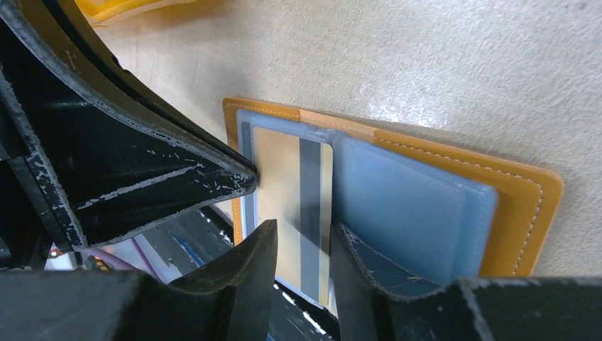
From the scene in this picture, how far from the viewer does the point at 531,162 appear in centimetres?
9.0

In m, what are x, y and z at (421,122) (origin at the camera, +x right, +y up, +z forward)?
(0.040, 0.018, 0.108)

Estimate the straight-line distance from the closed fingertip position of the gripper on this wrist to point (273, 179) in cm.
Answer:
3.4

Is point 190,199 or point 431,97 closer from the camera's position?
point 431,97

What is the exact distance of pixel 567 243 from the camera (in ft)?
0.296

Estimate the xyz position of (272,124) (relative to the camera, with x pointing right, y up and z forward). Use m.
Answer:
(-0.017, 0.025, 0.155)

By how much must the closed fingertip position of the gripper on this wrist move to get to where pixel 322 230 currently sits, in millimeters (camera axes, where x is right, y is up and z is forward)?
(10, -1, 1)

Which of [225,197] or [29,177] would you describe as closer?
[29,177]

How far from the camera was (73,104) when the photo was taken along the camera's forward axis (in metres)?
0.100

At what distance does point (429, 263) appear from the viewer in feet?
0.362

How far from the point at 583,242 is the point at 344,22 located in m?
0.105

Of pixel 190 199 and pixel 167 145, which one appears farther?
pixel 190 199

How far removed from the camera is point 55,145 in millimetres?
102

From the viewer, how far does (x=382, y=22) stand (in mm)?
106

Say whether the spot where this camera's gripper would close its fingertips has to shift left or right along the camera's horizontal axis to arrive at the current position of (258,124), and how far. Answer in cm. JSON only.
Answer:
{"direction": "left", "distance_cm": 2.4}

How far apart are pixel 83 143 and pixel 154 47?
0.472ft

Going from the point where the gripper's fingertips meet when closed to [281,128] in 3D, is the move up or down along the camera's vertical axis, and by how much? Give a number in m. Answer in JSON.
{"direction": "up", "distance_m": 0.049}

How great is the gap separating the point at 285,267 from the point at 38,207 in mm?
117

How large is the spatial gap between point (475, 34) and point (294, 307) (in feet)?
0.592

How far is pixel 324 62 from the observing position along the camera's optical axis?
12.8cm

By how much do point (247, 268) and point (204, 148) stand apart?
0.072 m

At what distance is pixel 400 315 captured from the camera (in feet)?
0.151

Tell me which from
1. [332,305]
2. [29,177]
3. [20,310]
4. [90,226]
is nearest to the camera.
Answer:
[20,310]

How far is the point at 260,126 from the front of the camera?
163mm

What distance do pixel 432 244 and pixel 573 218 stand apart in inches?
1.57

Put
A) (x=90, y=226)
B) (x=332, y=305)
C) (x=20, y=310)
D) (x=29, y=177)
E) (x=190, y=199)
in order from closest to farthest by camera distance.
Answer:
(x=20, y=310)
(x=29, y=177)
(x=90, y=226)
(x=190, y=199)
(x=332, y=305)

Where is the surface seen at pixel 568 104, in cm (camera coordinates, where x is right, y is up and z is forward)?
(6.9, 1.9, 8.0)
